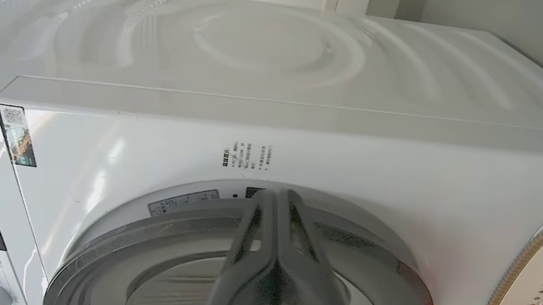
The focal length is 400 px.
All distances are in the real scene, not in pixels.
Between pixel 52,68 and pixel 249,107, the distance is 9 inches.
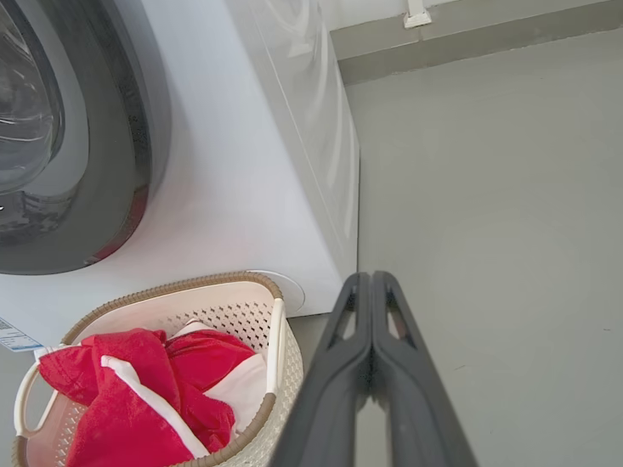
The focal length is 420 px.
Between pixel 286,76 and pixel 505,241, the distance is 16 inches.
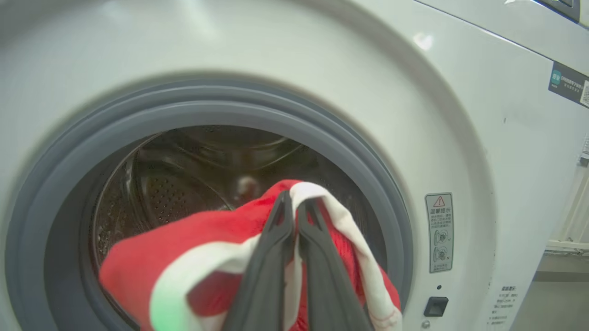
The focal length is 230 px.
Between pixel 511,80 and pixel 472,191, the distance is 4 inches.
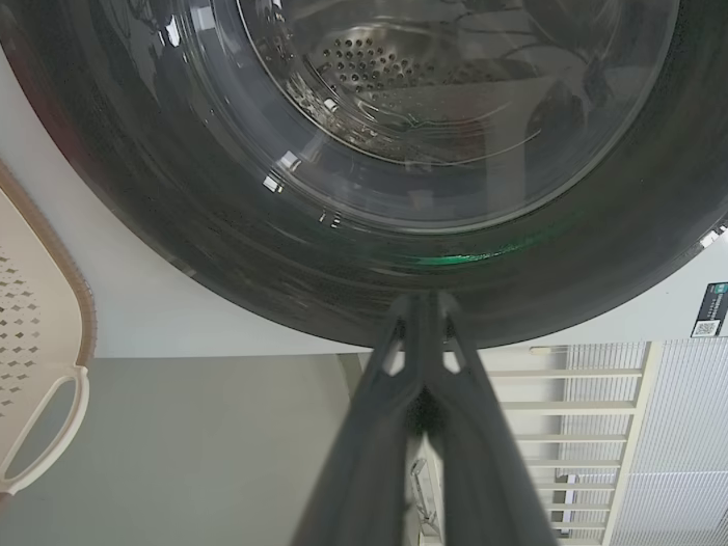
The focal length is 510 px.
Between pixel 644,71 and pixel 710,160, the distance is 3 inches.
